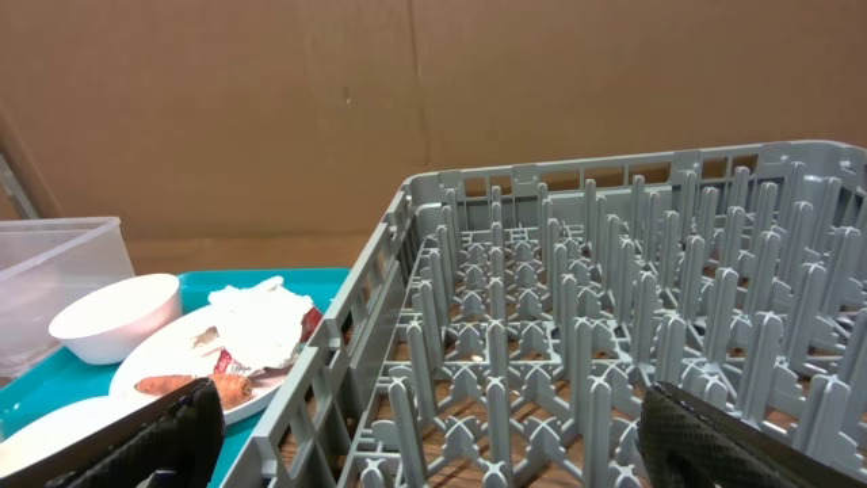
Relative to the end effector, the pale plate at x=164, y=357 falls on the left.
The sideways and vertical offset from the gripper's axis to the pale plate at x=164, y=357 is 264mm left and 212mm down.
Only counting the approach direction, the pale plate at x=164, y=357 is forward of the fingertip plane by 271mm.
